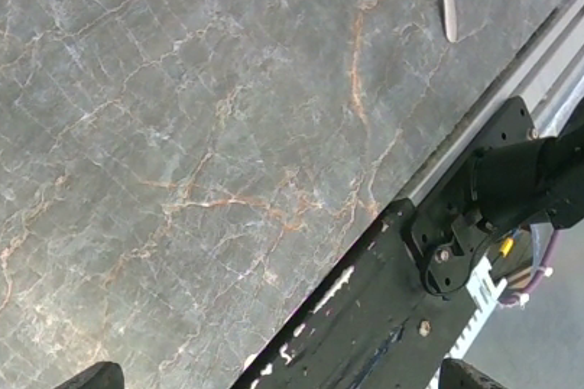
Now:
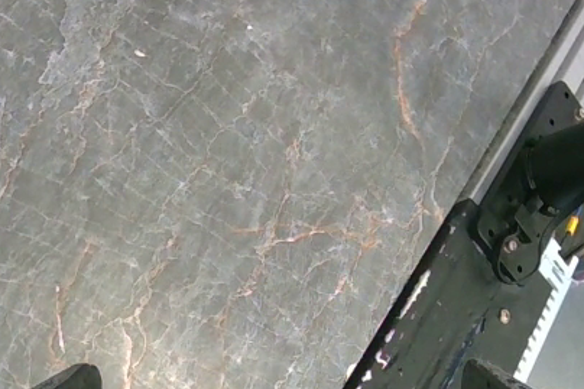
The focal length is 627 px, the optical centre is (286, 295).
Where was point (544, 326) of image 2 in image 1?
[462, 345]
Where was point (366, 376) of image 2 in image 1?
[266, 370]
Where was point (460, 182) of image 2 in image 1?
[401, 179]
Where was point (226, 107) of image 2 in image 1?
[154, 40]
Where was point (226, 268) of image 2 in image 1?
[123, 222]
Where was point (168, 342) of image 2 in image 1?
[38, 295]
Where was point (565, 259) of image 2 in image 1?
[494, 280]
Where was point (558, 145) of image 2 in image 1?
[507, 159]
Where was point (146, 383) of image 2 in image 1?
[2, 340]
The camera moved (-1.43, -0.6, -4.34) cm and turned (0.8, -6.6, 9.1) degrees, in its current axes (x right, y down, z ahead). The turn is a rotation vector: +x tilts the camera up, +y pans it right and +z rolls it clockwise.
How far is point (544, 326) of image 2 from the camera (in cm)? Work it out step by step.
Match in image 1: (462, 345)
Lens distortion: small
With the camera's turn undone = (462, 345) rotated by (-0.8, 6.6, -9.1) degrees = (550, 320)
Parallax in x = 550 - 544 = 6 px, too small to triangulate
Depth by eye ≈ 50.9 cm
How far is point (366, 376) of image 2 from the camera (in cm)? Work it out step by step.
Match in image 1: (266, 370)
Lens distortion: small
With the camera's turn undone = (266, 370) rotated by (-0.8, 6.6, -9.1) degrees = (351, 376)
Parallax in x = 351 - 366 = -15 px
Pixels from centre = 351 - 286 = 65 px
Depth = (focal length * move right - pixels from centre * move ahead) / parallax = (627 * (-1.43) - 65 * (-4.34)) / (-15) = (-896.61 - (-282.1)) / (-15) = -614.51 / (-15) = 41.0 cm
